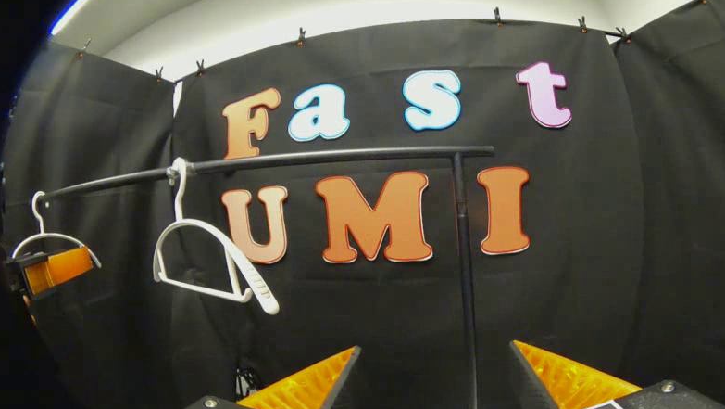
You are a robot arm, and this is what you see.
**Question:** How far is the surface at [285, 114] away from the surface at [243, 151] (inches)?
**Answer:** 10.0 inches

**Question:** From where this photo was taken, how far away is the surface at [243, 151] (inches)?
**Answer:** 46.4 inches

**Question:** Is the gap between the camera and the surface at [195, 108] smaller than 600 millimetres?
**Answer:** no

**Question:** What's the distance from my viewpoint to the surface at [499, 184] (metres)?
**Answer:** 0.911 metres

